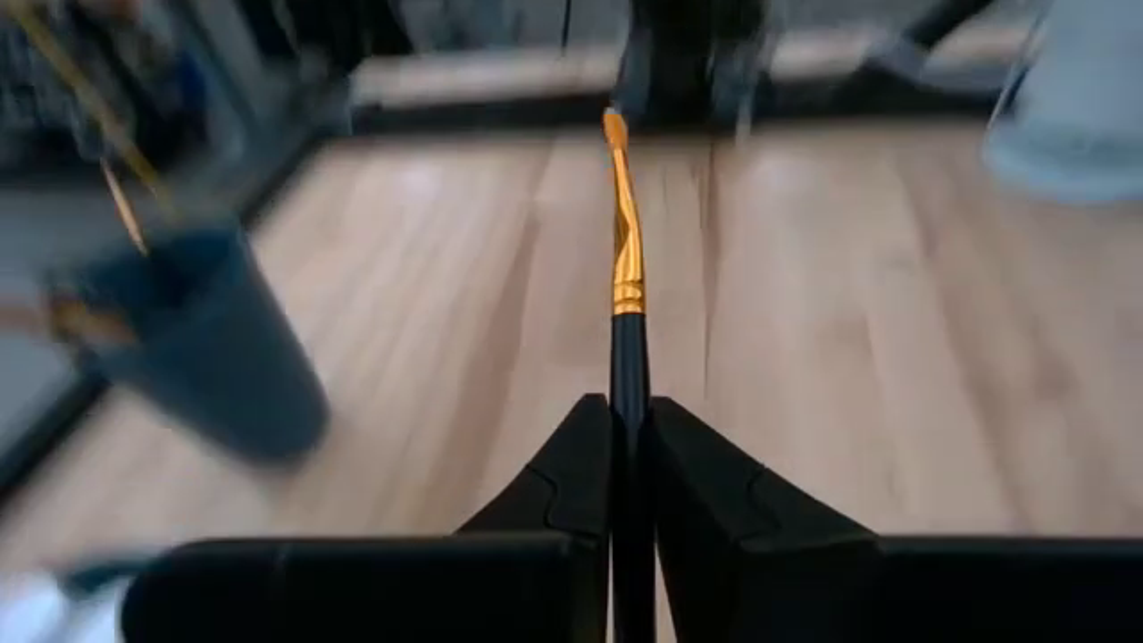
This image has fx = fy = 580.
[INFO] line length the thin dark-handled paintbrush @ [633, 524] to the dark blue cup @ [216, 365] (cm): 23
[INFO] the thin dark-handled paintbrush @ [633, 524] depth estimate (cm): 9
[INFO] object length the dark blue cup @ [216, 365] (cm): 11
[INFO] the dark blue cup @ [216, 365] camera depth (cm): 25
